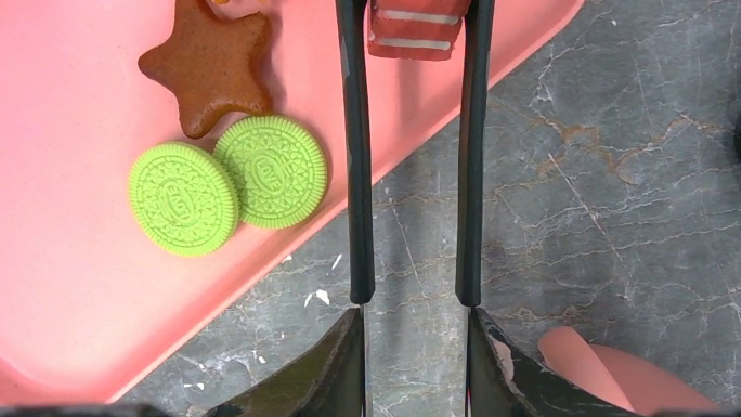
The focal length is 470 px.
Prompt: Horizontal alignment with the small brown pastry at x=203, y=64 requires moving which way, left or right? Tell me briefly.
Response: Left!

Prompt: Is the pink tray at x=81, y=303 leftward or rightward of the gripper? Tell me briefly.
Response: Going by the photo, left.

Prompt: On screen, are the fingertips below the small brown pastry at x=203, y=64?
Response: Yes.

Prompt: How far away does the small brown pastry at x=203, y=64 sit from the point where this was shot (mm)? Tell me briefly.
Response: It's 165 mm away.

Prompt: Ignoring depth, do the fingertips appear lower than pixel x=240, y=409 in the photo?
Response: No.

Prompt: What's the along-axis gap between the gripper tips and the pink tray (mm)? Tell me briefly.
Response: The pink tray: 32 mm.

